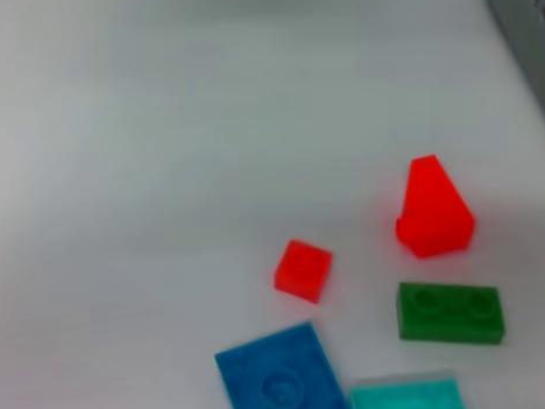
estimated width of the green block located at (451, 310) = 18 mm
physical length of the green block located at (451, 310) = 32 mm
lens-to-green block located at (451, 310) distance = 222 mm
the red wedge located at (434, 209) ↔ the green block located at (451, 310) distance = 35 mm
